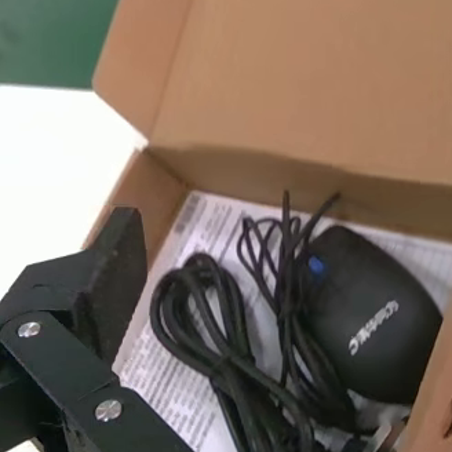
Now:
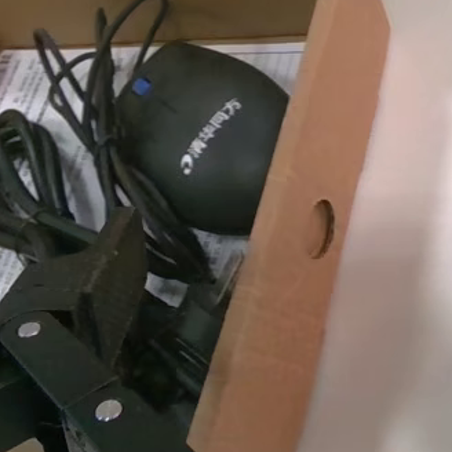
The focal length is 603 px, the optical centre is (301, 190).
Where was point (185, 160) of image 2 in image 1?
[352, 342]
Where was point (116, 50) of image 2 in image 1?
[288, 212]
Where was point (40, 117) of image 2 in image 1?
[221, 256]
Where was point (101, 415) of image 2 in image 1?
on the gripper
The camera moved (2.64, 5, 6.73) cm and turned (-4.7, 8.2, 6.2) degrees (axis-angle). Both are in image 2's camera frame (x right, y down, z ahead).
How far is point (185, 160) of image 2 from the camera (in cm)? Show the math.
In image 1: (352, 342)
Lens distortion: small
Corrected for the turn = (352, 342) rotated by (4.7, -8.2, -6.2) degrees = (279, 288)
Disparity in y = 288 - 160 = 128 px
Pixels from centre = 288 - 190 = 98 px
Depth = (focal length · move down - pixels from centre · move ahead) / disparity = (603 · 5 - 98 · 6.73) / 128 = (3015 - 659.54) / 128 = 2355.46 / 128 = 18.4 cm
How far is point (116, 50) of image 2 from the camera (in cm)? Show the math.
In image 1: (288, 212)
Lens distortion: small
Corrected for the turn = (288, 212) rotated by (4.7, -8.2, -6.2) degrees = (201, 168)
Disparity in y = 168 - 50 = 118 px
Pixels from centre = 168 - 190 = -22 px
Depth = (focal length · move down - pixels from centre · move ahead) / disparity = (603 · 5 - (-22) · 6.73) / 118 = (3015 - (-148.06)) / 118 = 3163.06 / 118 = 26.8 cm
